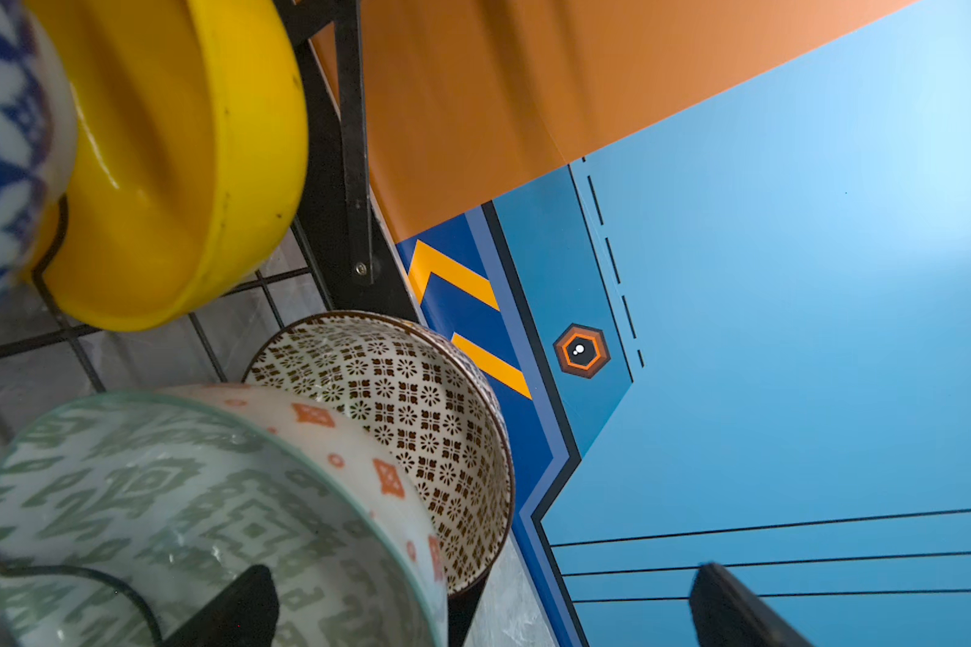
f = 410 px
Q1. Which half of the photo should I crop off to keep the part of the yellow bowl seen at 157,134, right or left?
A1. right

Q2. Rotate the picture 90 degrees anticlockwise: which edge, top or bottom, is the yellow bowl seen at 157,134 now closer to?
A2. bottom

